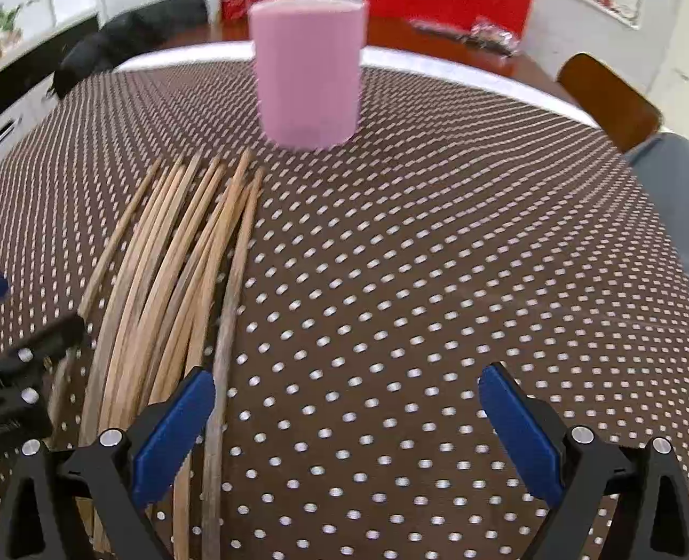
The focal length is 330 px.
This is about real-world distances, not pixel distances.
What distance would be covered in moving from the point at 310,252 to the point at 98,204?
0.577 ft

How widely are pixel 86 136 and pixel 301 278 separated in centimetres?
31.7

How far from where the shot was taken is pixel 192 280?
6.31 inches

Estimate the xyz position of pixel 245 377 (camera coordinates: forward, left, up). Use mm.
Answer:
(137, 44, -43)

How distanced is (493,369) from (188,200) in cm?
20.2

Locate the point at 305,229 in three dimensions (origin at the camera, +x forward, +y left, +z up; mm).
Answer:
(187, 22, 29)

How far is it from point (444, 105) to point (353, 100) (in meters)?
0.131

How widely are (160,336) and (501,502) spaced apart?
175 millimetres

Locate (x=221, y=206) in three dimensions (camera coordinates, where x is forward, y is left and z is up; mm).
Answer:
(191, 76, 45)

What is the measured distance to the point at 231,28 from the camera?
508mm

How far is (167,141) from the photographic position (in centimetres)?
24.1

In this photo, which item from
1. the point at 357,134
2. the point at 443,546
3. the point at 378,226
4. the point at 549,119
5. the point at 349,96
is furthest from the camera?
the point at 549,119

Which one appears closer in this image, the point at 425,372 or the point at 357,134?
the point at 425,372

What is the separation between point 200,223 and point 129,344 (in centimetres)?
8.6

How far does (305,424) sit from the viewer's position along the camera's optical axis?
12.7cm

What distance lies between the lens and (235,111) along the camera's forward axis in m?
0.270

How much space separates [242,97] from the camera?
0.288m

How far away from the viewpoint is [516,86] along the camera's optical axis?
1.222 ft

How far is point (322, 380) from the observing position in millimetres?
138

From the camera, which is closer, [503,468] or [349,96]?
[503,468]

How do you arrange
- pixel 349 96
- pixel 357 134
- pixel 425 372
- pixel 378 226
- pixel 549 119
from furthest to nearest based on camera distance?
pixel 549 119 → pixel 357 134 → pixel 349 96 → pixel 378 226 → pixel 425 372

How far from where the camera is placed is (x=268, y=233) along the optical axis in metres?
0.185

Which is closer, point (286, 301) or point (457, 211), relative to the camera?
point (286, 301)
